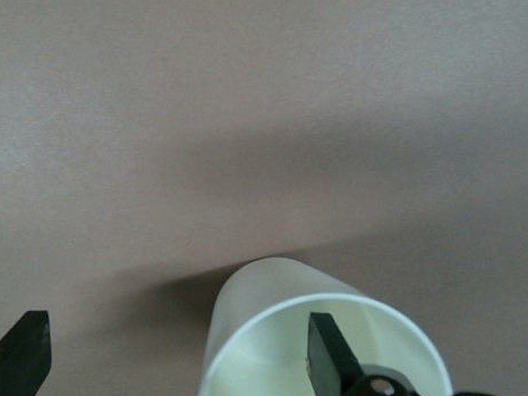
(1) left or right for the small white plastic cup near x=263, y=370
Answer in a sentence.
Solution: Compared with the jaws, the small white plastic cup near x=263, y=370 is off to the right.
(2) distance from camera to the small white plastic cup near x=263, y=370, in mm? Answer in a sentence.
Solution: From the lens, the small white plastic cup near x=263, y=370 is about 210 mm away.
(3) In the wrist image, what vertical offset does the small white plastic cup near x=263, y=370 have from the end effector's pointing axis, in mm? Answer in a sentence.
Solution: In the wrist view, the vertical jog that puts the tool tip in line with the small white plastic cup near x=263, y=370 is 38 mm down.
